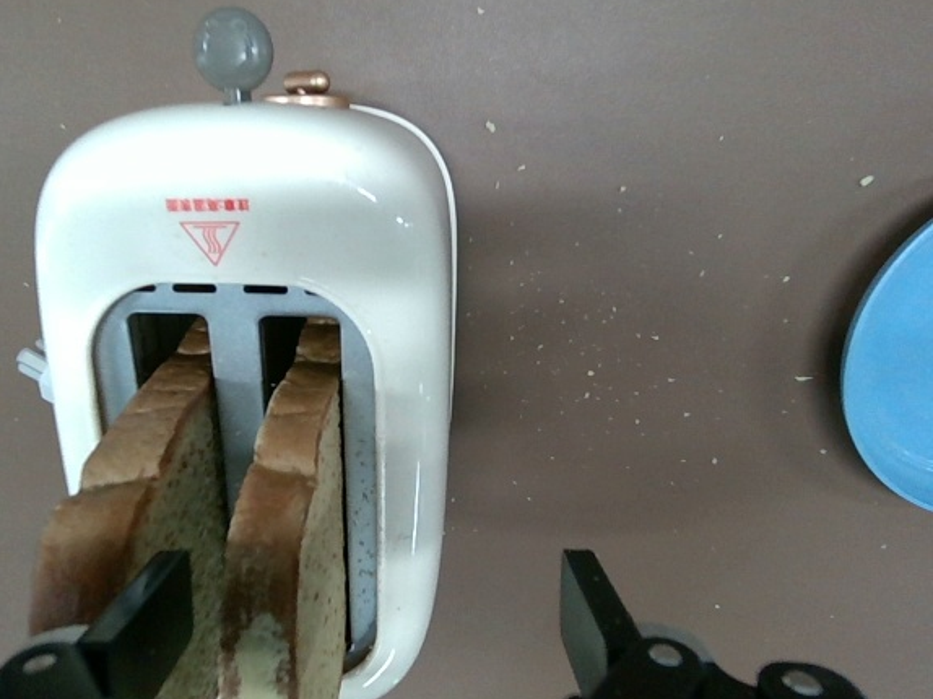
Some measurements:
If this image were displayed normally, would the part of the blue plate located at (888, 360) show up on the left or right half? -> Right.
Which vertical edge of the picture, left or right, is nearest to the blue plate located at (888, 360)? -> Right.
